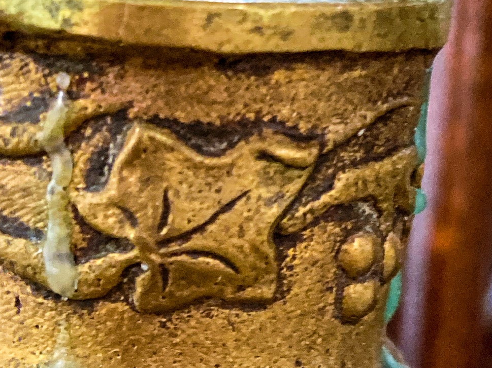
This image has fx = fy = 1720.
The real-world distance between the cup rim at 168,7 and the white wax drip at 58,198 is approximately 1.2 cm.
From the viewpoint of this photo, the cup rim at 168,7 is 8.5 cm away.
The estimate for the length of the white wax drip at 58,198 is 1.2 cm.
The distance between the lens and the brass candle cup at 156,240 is 9.0 cm.
